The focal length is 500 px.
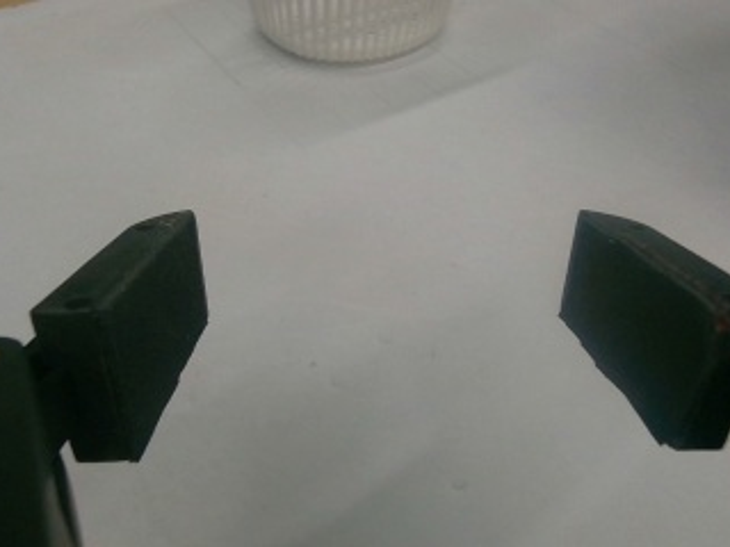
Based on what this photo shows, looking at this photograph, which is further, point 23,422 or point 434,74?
point 434,74

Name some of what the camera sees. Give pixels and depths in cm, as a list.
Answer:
- basket (354, 28): 27.2 cm

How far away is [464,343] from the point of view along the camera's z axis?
0.605ft

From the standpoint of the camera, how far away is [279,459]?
0.156 meters

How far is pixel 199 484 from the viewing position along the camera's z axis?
150 millimetres

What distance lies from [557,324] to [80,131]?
0.795 feet

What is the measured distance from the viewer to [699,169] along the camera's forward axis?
255 mm

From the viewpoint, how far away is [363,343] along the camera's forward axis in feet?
0.599

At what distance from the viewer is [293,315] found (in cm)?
18.8

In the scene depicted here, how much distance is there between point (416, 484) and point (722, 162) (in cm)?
23.7

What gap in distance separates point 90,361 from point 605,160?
256 mm

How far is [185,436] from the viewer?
159 mm

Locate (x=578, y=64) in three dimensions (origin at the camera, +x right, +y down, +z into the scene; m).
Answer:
(0.134, -0.132, 0.311)

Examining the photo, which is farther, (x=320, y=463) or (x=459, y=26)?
(x=459, y=26)

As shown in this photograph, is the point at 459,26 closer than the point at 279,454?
No

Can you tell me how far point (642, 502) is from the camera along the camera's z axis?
0.154 meters

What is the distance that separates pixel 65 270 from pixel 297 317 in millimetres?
96

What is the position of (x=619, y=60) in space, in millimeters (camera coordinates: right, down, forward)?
(164, -138, 318)
